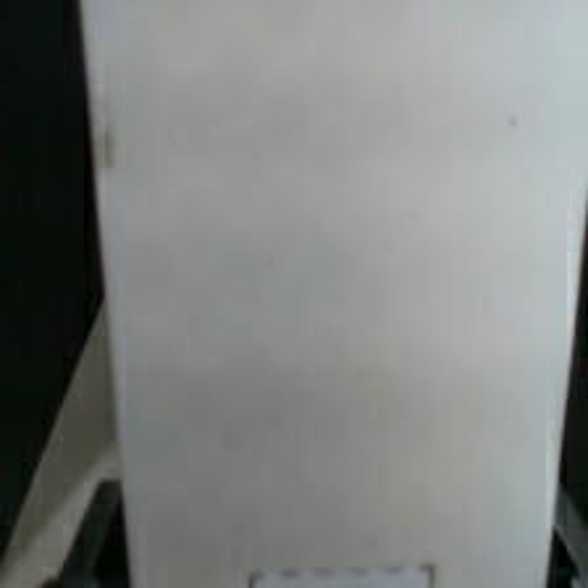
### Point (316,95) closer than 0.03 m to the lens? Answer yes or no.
No

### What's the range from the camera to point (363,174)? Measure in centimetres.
5.0 cm

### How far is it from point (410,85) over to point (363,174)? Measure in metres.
0.008 m

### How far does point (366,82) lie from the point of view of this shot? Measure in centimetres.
4.8 cm

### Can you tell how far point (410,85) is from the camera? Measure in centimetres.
4.8 cm

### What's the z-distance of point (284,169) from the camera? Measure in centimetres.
5.0 cm

